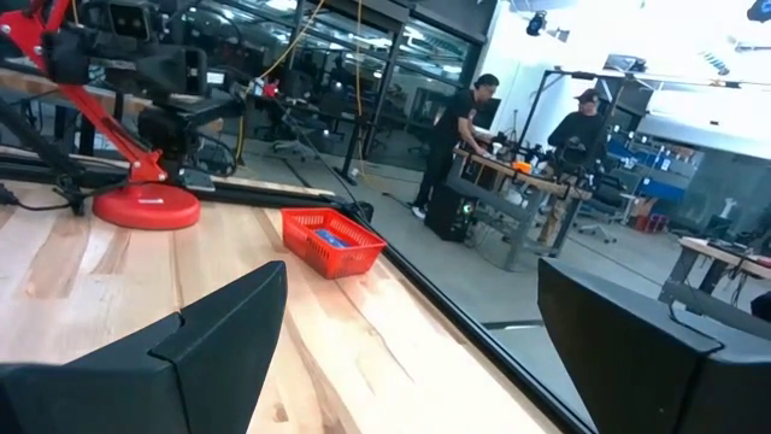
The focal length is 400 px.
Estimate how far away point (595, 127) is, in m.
3.40
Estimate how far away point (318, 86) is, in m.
4.64
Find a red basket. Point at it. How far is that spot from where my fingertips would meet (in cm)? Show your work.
Where the fingertips would meet: at (421, 281), depth ≈ 10.9 cm
Red basket: at (335, 261), depth ≈ 57.7 cm
Forward = object depth - fingertip depth = 57.7 - 10.9 = 46.8 cm
Right of the fingertips ≈ -8.0 cm
Down from the fingertips ≈ 5.0 cm
Straight-line distance = √(forward² + right² + down²) = √(46.8² + (-8.0)² + 5.0²) = 47.7 cm
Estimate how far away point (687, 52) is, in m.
4.52
